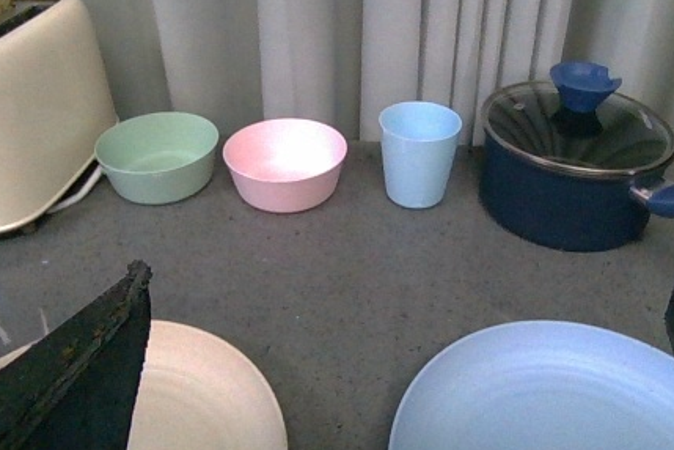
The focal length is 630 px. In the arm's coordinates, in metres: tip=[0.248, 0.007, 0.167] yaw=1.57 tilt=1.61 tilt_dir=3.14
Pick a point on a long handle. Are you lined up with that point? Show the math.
Long handle: pixel (671, 200)
Going straight down, the gripper lands: below the image
Offset right in the image ≈ 0.231 m
Offset up in the image ≈ 0.327 m
Image right, in the arm's axes = (cos(yaw), sin(yaw)) = (cos(1.57), sin(1.57)) = (0.001, 1.000)
Image up, in the arm's axes = (-sin(yaw), cos(yaw)) = (-1.000, 0.001)
Move = offset right × image right + offset up × image up = 0.231 × (0.001, 1.000) + 0.327 × (-1.000, 0.001) = (-0.327, 0.231) m
New position = tip + move = (0.248, 0.007) + (-0.327, 0.231) = (-0.079, 0.238) m
Distance to move = √((-0.327)² + 0.231²) = 0.400 m
Lined up (within 0.02 m)? 0.400 ≥ 0.02, so no
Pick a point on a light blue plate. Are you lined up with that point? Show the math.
Light blue plate: pixel (538, 420)
Going straight down, the gripper lands: below the image
Offset right in the image ≈ 0.101 m
Offset up in the image ≈ 0.188 m
Image right, in the arm's axes = (cos(yaw), sin(yaw)) = (cos(1.57), sin(1.57)) = (0.001, 1.000)
Image up, in the arm's axes = (-sin(yaw), cos(yaw)) = (-1.000, 0.001)
Move = offset right × image right + offset up × image up = 0.101 × (0.001, 1.000) + 0.188 × (-1.000, 0.001) = (-0.188, 0.101) m
New position = tip + move = (0.248, 0.007) + (-0.188, 0.101) = (0.060, 0.108) m
Distance to move = √((-0.188)² + 0.101²) = 0.213 m
Lined up (within 0.02 m)? 0.213 ≥ 0.02, so no
